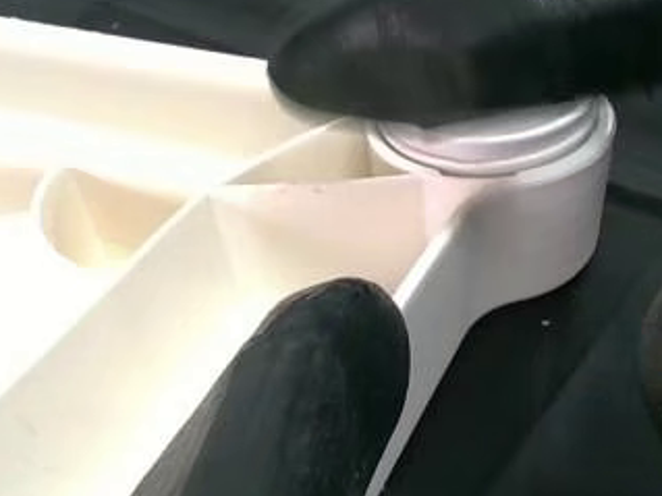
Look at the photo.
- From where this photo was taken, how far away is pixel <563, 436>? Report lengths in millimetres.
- 141 mm
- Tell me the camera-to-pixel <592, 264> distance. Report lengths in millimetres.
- 174 mm
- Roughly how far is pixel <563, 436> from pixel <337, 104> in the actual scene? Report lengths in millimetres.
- 70 mm
